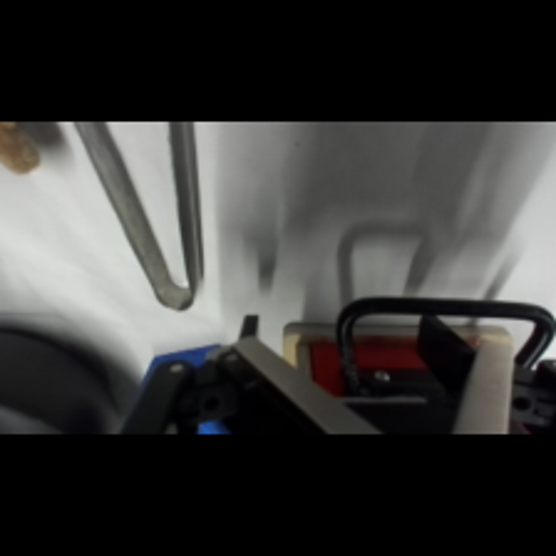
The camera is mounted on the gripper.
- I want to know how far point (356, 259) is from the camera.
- 17.4 cm.
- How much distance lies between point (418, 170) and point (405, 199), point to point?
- 1.5 cm.
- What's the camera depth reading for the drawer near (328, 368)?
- 18.2 cm.
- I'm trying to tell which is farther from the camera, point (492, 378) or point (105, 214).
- Point (105, 214).
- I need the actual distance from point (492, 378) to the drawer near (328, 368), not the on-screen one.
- 10.3 cm.
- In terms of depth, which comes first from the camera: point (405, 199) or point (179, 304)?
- Point (405, 199).
